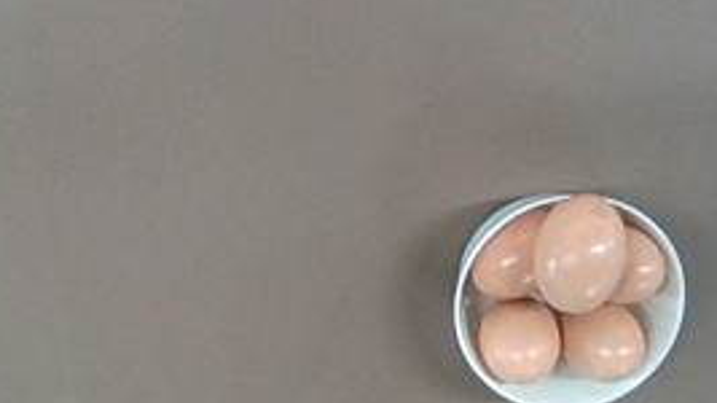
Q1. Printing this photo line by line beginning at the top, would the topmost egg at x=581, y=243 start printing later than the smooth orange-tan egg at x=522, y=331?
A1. no

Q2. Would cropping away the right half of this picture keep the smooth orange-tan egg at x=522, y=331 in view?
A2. no

